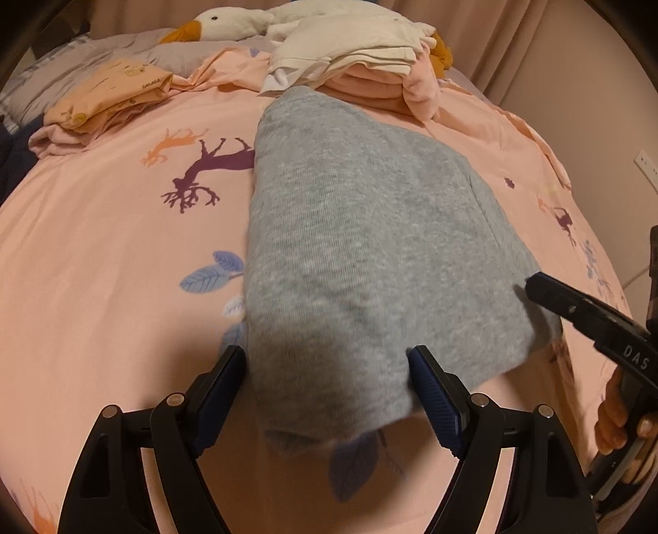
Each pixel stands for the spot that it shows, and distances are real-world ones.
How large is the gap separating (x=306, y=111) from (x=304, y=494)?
235 mm

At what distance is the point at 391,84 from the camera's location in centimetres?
29.8

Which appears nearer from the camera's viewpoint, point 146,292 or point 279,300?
point 279,300

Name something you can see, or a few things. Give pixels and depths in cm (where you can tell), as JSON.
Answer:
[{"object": "goose plush", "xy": [230, 24]}, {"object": "grey knit garment", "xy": [362, 246], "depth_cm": 10.6}, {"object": "folded orange garment", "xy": [107, 94]}, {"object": "pink printed duvet", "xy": [103, 267]}]

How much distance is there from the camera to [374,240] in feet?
0.362

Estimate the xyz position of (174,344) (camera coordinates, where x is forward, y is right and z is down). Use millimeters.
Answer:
(113, -81, 32)

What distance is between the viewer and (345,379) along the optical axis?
88 millimetres

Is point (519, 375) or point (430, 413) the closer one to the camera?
point (430, 413)

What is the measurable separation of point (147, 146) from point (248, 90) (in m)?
0.203

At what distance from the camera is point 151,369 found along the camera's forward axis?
102 mm

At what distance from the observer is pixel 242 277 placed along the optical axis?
143 millimetres

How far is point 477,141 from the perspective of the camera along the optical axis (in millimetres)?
412

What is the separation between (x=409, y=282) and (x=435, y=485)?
11.7cm

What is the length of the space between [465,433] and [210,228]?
17.7 cm

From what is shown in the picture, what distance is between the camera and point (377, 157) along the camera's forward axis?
14.9 cm

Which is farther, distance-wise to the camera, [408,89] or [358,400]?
[408,89]

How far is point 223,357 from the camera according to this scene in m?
0.097

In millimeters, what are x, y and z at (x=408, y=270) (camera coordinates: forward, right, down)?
(130, 42, -6)
